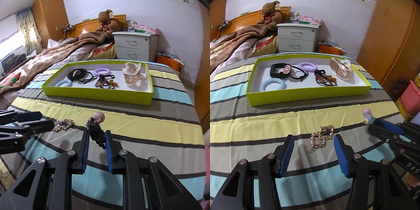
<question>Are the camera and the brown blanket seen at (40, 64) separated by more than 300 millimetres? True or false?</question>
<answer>true</answer>
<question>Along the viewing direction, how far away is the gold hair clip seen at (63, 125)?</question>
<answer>about 173 millimetres</answer>
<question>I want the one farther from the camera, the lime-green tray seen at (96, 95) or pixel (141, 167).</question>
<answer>the lime-green tray seen at (96, 95)</answer>
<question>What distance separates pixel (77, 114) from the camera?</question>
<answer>about 190 millimetres</answer>
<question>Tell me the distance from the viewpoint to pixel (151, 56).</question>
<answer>about 838 millimetres</answer>
